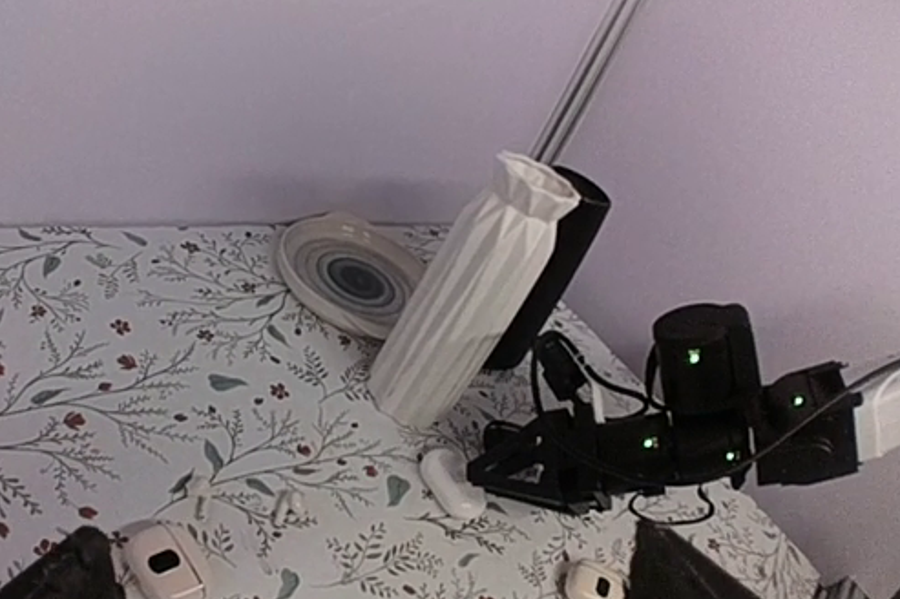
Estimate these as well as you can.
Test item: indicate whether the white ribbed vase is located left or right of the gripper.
right
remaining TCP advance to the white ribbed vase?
0.334 m
